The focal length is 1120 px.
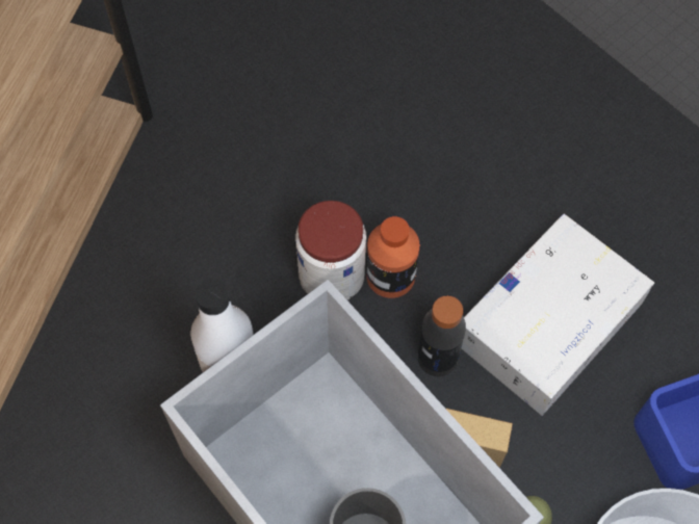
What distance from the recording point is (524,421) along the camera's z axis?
3.958ft

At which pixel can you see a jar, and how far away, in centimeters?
(331,247), 116.3 centimeters

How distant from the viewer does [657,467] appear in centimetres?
117.4

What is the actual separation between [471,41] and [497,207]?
0.240 meters

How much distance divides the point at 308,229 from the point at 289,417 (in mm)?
205

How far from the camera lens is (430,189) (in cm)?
132.9

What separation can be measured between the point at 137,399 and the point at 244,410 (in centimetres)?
12.2

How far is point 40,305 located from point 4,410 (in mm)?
121

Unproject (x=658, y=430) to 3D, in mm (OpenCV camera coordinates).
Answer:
(313, 171, 1139)

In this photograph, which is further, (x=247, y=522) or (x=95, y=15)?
(x=95, y=15)

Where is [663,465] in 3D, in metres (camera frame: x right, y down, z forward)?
(0.323, 0.209, 1.158)

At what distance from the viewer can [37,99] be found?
119.6 cm

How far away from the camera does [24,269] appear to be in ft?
4.140

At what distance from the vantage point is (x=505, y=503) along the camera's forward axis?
1035mm

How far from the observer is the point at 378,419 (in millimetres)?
1203

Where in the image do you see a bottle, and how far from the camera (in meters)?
[392, 258], 1.190 meters

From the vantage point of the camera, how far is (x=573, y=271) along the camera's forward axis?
121.8 cm

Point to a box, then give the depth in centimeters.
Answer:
(553, 313), 119.6 centimeters
